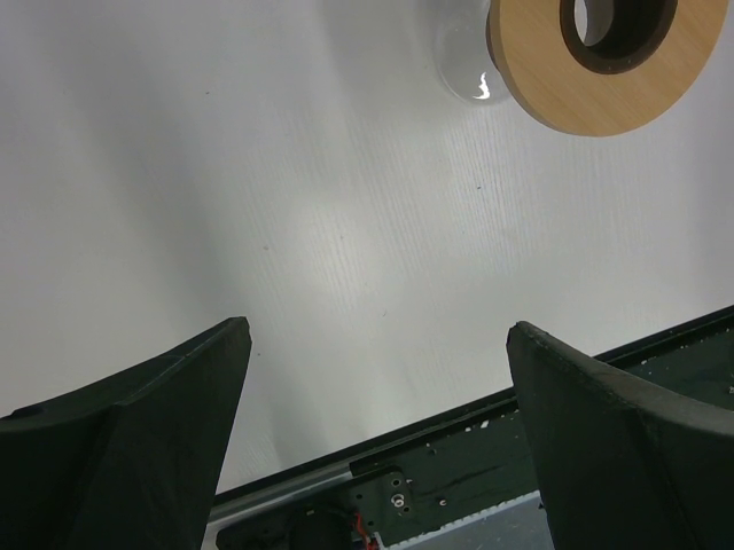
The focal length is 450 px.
A string stretched from the spot at (533,390) to the spot at (651,172) would measure 37 centimeters.
The extra depth of the spot at (651,172) over the spot at (533,390) is 28 centimeters.
The segment joining the spot at (687,339) and the spot at (554,431) has a length of 47 centimeters.
The distance between the camera and the spot at (117,470) comes out to 8 centimeters.
Of the pair the spot at (554,431) and the spot at (650,325), the one farther out is the spot at (650,325).
